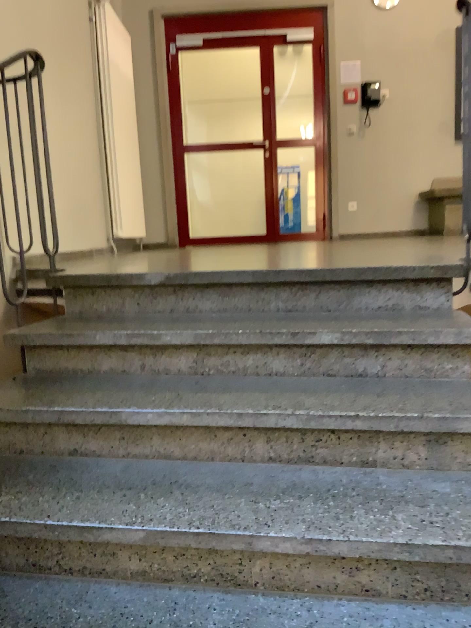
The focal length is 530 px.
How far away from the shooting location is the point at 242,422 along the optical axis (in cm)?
145

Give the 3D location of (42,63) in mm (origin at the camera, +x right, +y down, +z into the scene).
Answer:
(-820, -1036, 2238)

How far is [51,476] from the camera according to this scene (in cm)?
146

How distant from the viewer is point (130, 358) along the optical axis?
6.17ft

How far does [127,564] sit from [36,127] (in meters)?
1.77

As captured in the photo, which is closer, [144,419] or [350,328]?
[144,419]

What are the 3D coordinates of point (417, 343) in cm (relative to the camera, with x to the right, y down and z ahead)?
(57, 11, 163)

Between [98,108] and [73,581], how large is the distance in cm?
392

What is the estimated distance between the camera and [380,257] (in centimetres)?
225

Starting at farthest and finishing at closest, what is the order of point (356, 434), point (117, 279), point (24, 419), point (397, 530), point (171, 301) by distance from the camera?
point (117, 279)
point (171, 301)
point (24, 419)
point (356, 434)
point (397, 530)

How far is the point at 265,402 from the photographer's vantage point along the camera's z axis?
5.03 feet

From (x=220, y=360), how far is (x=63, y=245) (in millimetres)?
2223

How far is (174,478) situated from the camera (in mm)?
1414

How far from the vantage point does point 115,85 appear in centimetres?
453

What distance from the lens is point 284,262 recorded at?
2596 millimetres

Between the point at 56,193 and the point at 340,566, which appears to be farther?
the point at 56,193

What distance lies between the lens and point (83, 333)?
1868 millimetres

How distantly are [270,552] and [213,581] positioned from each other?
172mm

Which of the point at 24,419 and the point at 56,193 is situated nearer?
the point at 24,419

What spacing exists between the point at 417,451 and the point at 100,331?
1.11 metres

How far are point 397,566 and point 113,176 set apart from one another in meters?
4.04

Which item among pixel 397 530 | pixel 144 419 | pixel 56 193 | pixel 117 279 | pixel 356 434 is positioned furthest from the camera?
pixel 56 193

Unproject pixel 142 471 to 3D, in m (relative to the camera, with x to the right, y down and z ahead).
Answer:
(-0.26, 0.45, 1.46)
